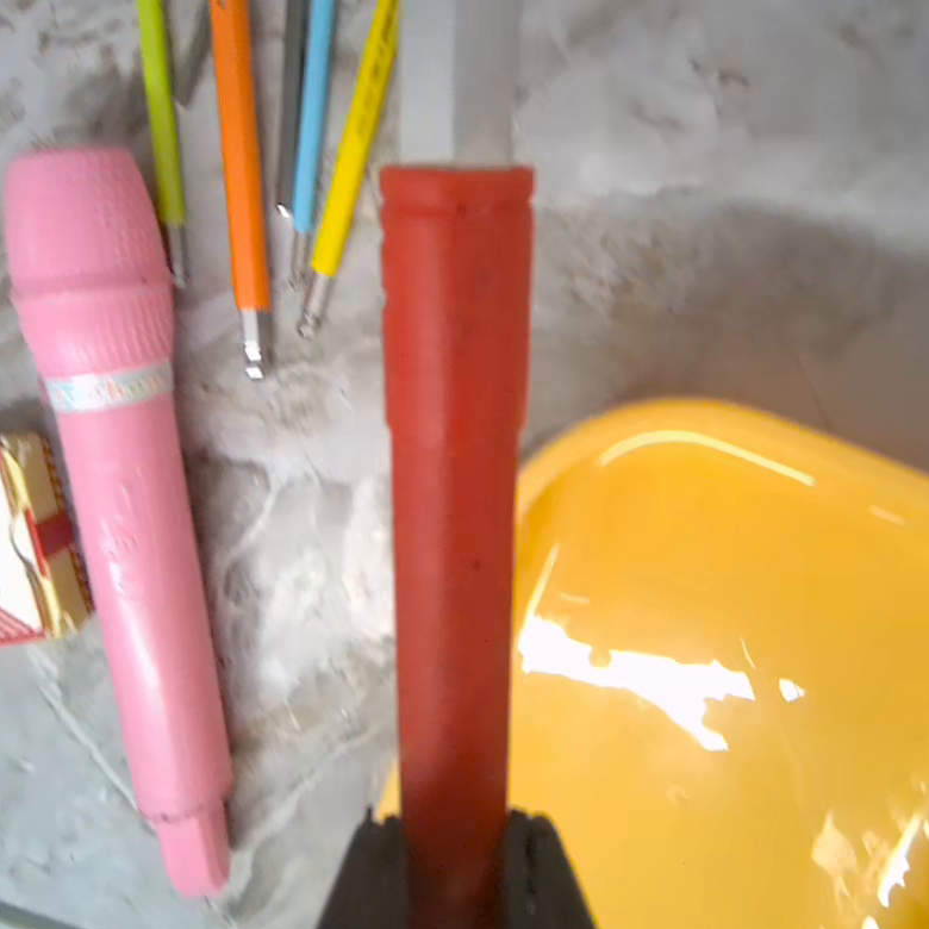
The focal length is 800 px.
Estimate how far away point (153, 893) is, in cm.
30.9
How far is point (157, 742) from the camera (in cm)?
25.9
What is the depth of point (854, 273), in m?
0.22
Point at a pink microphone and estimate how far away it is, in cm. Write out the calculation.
Location: (82, 223)
Endpoints: (72, 148), (173, 882)
Span in the image = sqrt((173 - 72)^2 + (882 - 148)^2) = 741 px
Physical span: about 22.4 cm
Distance from the camera = focal length * physical span / span in the image = 800 * 22.4 / 741 = 24.2 cm
